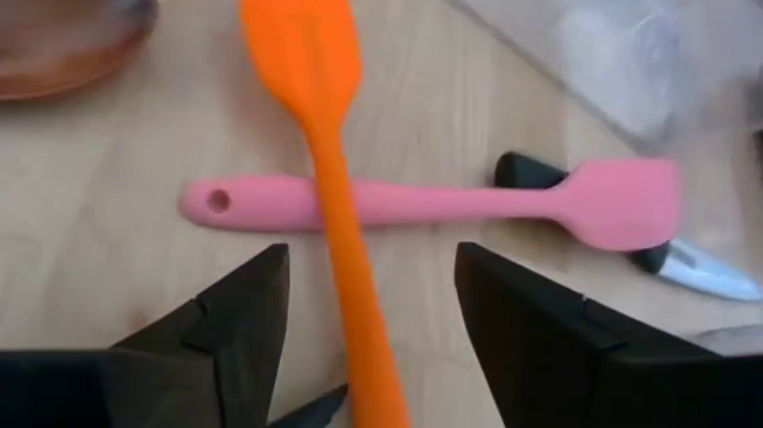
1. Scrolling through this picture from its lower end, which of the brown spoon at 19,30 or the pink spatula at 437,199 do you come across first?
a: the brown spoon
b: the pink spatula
b
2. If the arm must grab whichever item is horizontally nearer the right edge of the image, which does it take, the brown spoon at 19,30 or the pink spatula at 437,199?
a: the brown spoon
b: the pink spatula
b
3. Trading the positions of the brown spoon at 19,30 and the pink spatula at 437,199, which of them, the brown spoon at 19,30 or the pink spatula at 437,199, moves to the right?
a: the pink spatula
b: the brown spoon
b
